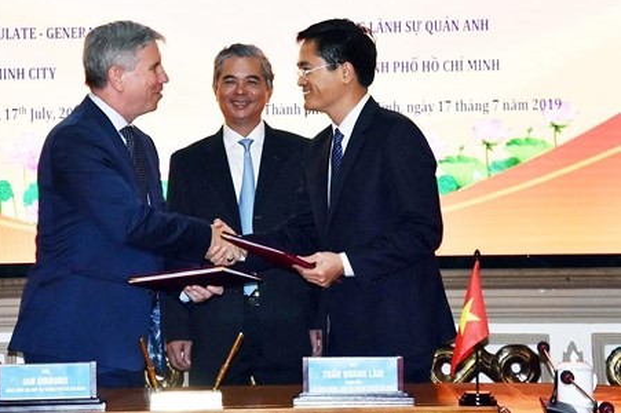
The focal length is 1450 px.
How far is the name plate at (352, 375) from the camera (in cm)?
335.9
